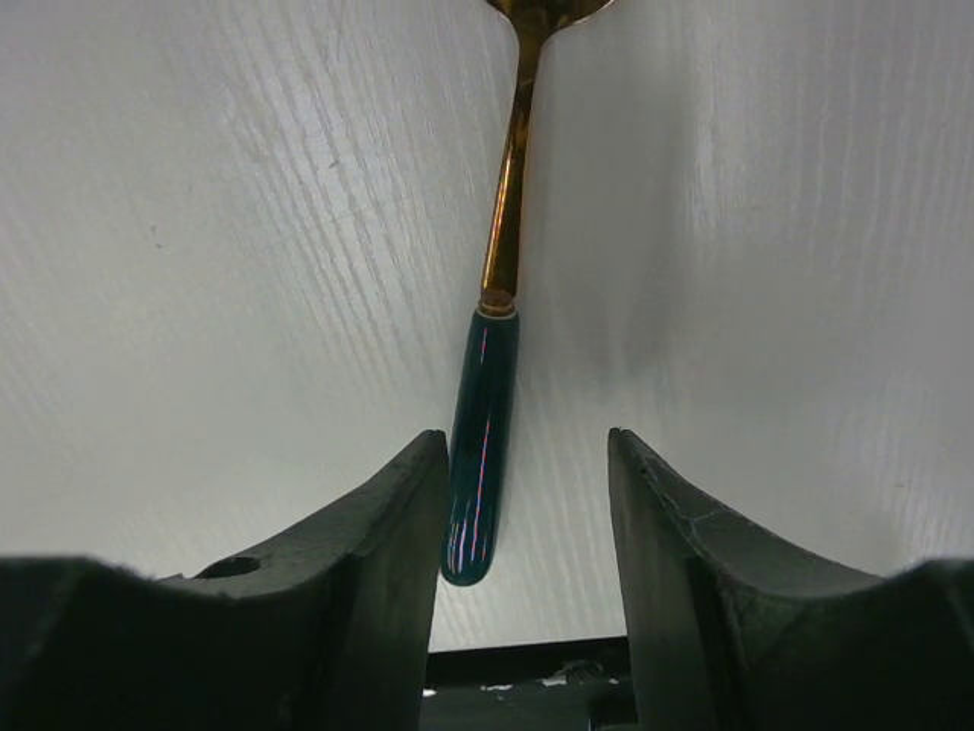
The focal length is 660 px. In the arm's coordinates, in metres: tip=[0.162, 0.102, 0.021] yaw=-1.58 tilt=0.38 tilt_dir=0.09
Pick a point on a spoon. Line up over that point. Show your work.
Spoon: pixel (489, 341)
Spot straight below the gripper: (528, 406)
Offset right in the picture ≈ -0.008 m
Offset up in the picture ≈ 0.021 m
Picture right, in the arm's axes = (cos(yaw), sin(yaw)) = (cos(-1.58), sin(-1.58)) = (-0.009, -1.000)
Picture up, in the arm's axes = (-sin(yaw), cos(yaw)) = (1.000, -0.009)
Move = offset right × picture right + offset up × picture up = -0.008 × (-0.009, -1.000) + 0.021 × (1.000, -0.009) = (0.021, 0.008) m
New position = tip + move = (0.162, 0.102) + (0.021, 0.008) = (0.183, 0.110) m
Length of the move = √(0.021² + 0.008²) = 0.022 m
Lined up before the move (within 0.02 m)? 0.022 ≥ 0.02, so no
